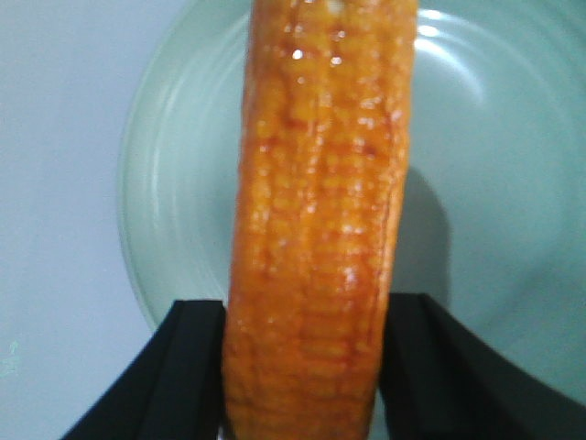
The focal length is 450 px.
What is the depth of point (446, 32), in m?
0.165
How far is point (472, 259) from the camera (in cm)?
15.7
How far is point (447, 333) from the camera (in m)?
0.091
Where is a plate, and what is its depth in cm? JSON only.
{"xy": [476, 183], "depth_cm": 15.8}
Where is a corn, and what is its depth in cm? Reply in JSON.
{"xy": [316, 230], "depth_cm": 8.8}
